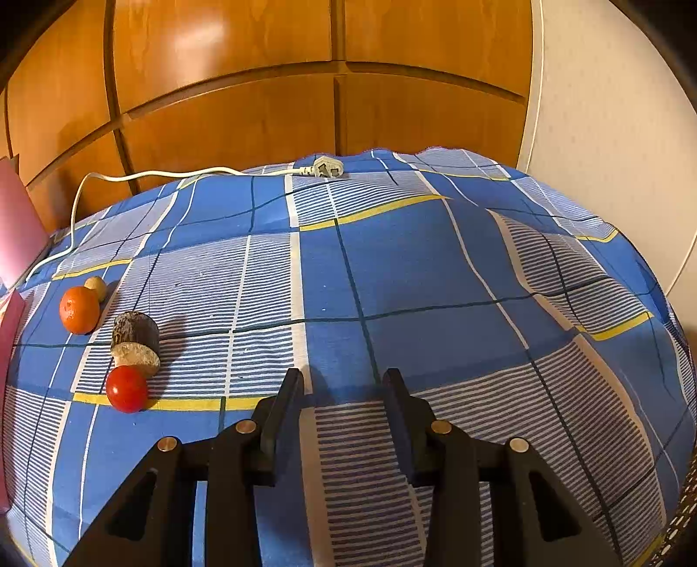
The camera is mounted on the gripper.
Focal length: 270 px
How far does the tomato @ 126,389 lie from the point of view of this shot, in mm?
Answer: It's roughly 98 millimetres from the lens.
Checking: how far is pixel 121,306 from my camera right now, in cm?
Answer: It's roughly 16.6 centimetres from the lens.
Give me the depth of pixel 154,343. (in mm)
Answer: About 121 millimetres.
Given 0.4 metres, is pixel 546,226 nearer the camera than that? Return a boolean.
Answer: true
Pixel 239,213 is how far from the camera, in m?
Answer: About 0.254 metres from the camera.
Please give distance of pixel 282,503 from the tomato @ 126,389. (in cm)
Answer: It comes to 9.4 centimetres.
